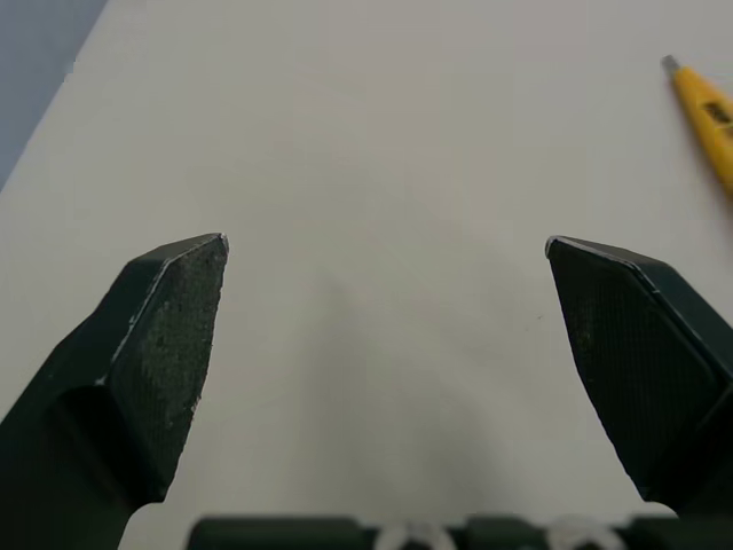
- Does the spot at (345, 293) lie beyond 310 mm of the camera?
A. No B. Yes
- A. No
- What distance separates the spot at (151, 426) from the camera?
A. 115 mm B. 63 mm C. 393 mm D. 213 mm
- B. 63 mm
- The spot at (181, 321): more than 50 mm from the lens or not?
A. Yes B. No
- A. Yes
- Find which of the spot at (727, 215) and the spot at (632, 440) lies farther from the camera.
A. the spot at (727, 215) B. the spot at (632, 440)
- A. the spot at (727, 215)
